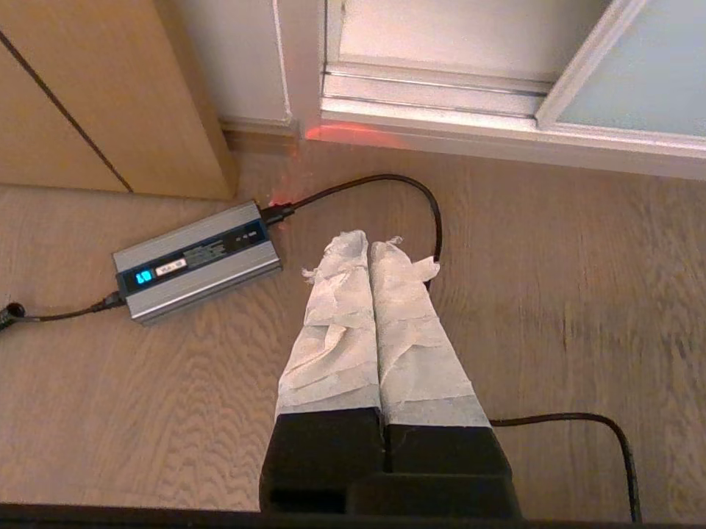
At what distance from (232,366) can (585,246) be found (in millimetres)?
589

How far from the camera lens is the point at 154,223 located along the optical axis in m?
0.76

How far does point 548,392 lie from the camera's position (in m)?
0.72

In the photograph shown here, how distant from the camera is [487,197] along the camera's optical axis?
81.8cm

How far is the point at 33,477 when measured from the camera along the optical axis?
640 millimetres

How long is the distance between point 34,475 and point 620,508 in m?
0.82

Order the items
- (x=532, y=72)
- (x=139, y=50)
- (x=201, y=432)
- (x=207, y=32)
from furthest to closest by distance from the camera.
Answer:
1. (x=532, y=72)
2. (x=201, y=432)
3. (x=207, y=32)
4. (x=139, y=50)

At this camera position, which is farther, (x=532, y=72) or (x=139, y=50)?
(x=532, y=72)

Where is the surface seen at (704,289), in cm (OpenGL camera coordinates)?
(55.0, -3.9, -79.4)

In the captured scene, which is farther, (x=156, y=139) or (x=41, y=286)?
(x=41, y=286)

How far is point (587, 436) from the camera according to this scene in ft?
2.32

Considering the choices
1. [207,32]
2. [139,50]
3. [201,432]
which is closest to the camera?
[139,50]

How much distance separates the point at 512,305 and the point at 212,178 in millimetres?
494

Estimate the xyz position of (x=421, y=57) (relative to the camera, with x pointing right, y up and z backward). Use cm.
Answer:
(10.8, 33.7, -79.5)

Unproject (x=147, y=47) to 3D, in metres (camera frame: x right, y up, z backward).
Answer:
(-0.195, 0.206, -0.442)

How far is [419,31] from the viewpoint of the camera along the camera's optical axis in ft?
2.66

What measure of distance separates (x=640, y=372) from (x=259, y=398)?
1.864ft

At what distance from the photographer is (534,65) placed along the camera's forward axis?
2.636 feet

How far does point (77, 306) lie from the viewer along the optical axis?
710 millimetres

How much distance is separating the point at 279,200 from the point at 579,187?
50.1 centimetres

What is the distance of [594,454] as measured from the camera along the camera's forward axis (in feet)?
2.30

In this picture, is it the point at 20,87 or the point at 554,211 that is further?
the point at 554,211

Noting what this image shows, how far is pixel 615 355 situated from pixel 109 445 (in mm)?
757
